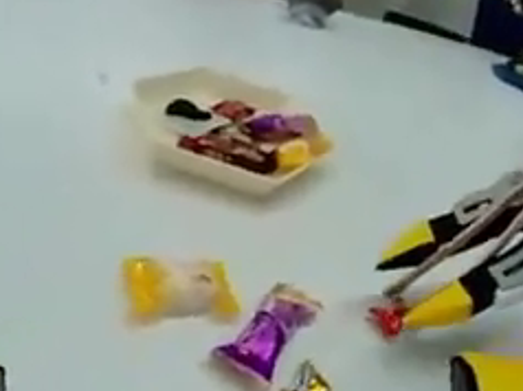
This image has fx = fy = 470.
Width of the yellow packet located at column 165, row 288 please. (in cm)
I'd estimate 3.6 centimetres.
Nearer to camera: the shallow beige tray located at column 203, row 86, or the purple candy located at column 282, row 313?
The nearer one is the purple candy.
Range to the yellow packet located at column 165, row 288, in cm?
28.6 centimetres or so.
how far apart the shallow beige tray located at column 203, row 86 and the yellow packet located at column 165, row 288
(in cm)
I get 31.1 centimetres.
